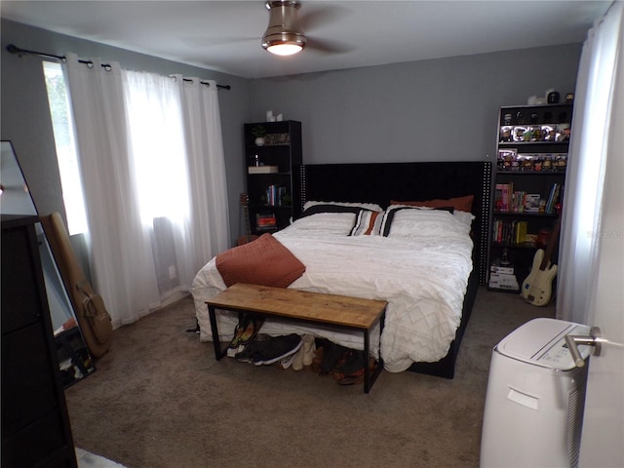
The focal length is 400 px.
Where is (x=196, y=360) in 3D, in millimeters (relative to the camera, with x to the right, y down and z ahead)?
(-784, 856, 2721)

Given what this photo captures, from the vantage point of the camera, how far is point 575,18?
9.08 ft

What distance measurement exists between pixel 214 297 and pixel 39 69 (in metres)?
1.96

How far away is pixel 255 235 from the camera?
483 centimetres

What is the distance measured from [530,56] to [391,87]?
1270mm

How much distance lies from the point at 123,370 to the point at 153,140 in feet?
6.39

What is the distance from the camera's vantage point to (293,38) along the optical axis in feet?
7.86

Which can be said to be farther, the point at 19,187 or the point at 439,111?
the point at 439,111

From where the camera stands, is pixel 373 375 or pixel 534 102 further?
pixel 534 102

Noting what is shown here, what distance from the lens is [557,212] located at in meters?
3.53

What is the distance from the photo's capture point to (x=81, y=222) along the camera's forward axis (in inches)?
123

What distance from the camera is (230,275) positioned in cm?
282

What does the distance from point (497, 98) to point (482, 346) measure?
2355 mm

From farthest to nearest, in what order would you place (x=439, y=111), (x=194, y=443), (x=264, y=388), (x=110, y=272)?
(x=439, y=111), (x=110, y=272), (x=264, y=388), (x=194, y=443)

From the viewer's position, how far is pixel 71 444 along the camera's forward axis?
1232 millimetres

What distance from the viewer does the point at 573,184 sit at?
9.30 ft

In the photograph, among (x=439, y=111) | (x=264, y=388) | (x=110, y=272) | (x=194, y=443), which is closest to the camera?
(x=194, y=443)

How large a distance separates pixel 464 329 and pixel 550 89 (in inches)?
90.8

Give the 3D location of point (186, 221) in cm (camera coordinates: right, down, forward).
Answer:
(-122, -12, 391)

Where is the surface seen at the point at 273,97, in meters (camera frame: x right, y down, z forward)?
(-0.46, -1.61, 4.75)

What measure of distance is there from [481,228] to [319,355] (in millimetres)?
2250

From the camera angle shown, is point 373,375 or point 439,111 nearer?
point 373,375

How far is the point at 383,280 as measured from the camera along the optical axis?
2.49 m
